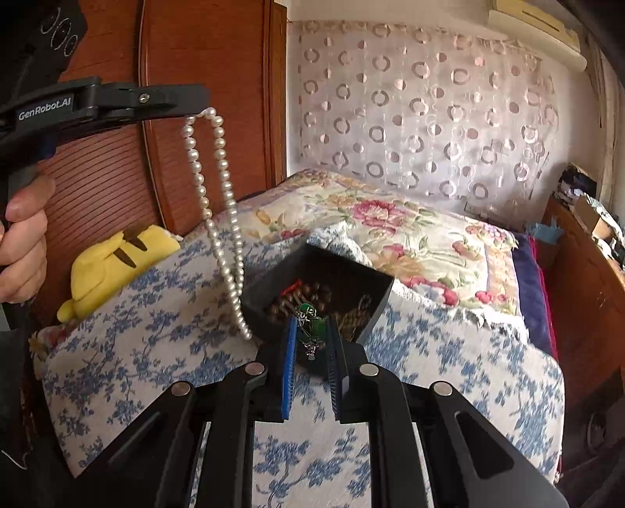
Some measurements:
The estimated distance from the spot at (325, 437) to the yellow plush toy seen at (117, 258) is 26.7 inches.
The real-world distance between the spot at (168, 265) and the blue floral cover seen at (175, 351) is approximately 7.3 inches.
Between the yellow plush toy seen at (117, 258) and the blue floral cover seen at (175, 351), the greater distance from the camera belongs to the yellow plush toy.
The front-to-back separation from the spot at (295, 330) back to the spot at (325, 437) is 2.7 inches.
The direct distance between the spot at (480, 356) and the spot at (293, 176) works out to 54.6 inches.
